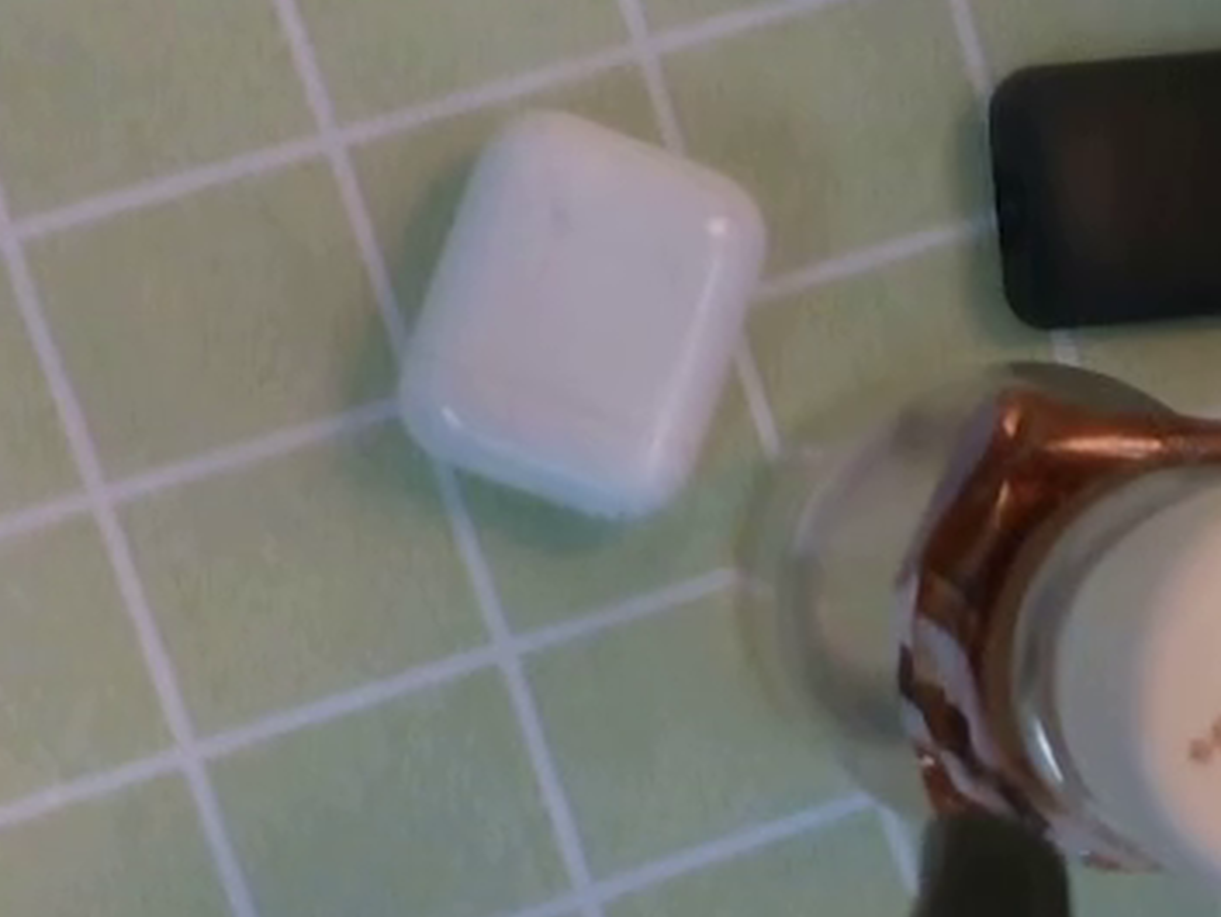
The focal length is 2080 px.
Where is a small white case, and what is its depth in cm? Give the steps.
Position in the image: (568, 361)
Opposite edges: (519, 490), (647, 146)
Size in the image = sqrt((647 - 519)^2 + (490 - 146)^2) = 367 px
Physical size: about 5.2 cm
Distance from the camera = focal length * physical size / size in the image = 2080 * 5.2 / 367 = 29.5 cm
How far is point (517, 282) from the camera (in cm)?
29.1
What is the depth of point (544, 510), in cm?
31.2
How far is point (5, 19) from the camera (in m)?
0.301
